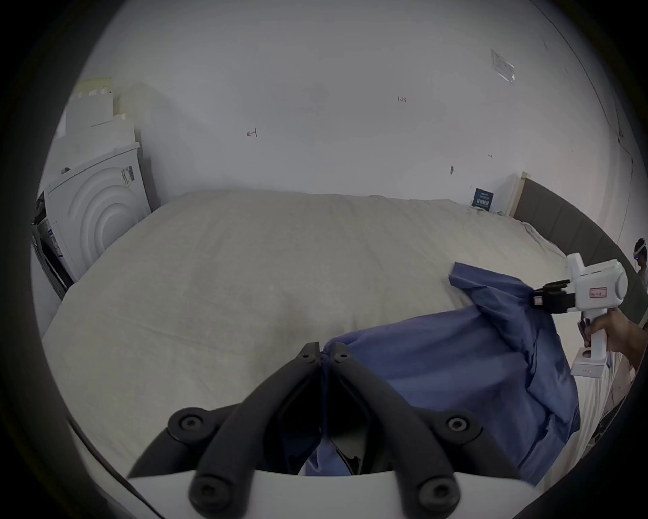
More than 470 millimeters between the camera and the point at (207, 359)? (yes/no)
no
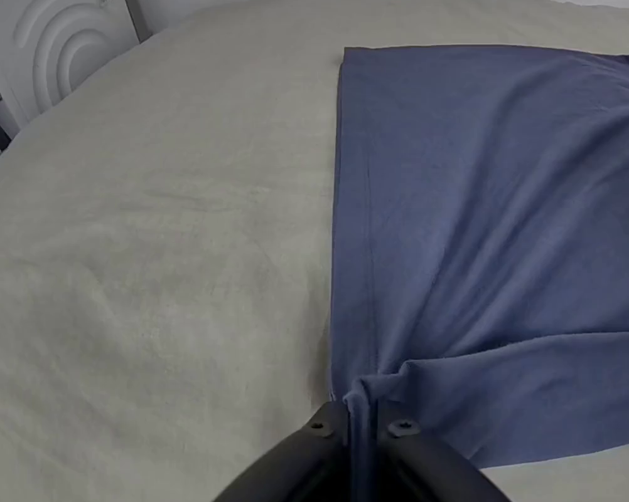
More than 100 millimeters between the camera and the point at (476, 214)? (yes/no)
yes
